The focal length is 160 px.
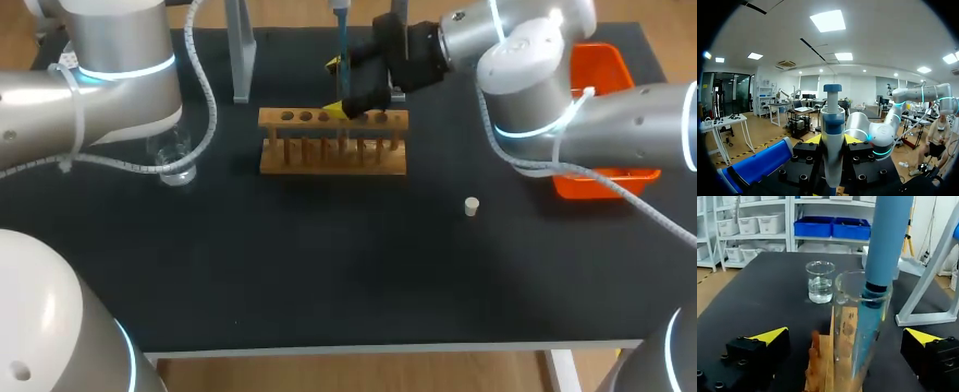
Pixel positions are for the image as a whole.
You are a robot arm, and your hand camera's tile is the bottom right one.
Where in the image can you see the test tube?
(844, 355)

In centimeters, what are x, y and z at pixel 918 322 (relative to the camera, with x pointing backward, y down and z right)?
(-29.9, 6.7, 19.0)

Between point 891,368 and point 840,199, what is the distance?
1.608 metres

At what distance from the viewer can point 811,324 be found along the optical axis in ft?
1.048

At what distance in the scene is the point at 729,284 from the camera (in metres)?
0.432

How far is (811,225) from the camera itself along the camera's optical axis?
156.9 centimetres

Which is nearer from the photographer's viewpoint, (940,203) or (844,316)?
(844,316)

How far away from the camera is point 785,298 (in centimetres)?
38.9

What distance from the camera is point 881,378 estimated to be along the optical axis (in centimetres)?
21.3

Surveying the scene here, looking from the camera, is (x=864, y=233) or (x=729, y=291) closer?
(x=729, y=291)

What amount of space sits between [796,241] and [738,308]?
1.638 m

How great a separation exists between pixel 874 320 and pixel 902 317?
0.886ft

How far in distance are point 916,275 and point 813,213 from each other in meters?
1.967

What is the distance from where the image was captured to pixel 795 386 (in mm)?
207

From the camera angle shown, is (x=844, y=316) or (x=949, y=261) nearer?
(x=844, y=316)

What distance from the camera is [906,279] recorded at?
1.526ft

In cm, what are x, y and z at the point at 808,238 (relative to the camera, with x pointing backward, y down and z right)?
(-168.4, -61.2, -23.2)

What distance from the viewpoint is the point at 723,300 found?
0.364 m
